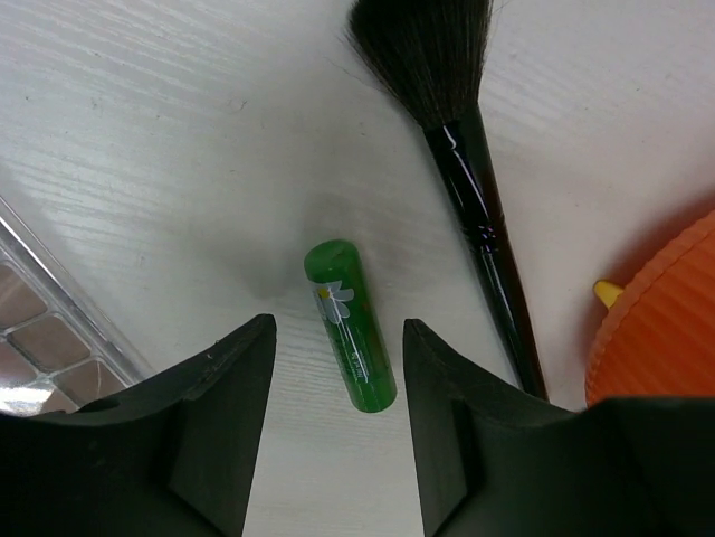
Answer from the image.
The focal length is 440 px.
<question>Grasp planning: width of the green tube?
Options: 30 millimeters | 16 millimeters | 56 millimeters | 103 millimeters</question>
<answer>16 millimeters</answer>
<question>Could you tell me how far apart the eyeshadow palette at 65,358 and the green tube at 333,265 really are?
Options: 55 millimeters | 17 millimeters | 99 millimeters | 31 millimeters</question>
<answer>99 millimeters</answer>
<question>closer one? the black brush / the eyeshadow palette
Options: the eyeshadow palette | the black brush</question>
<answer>the black brush</answer>
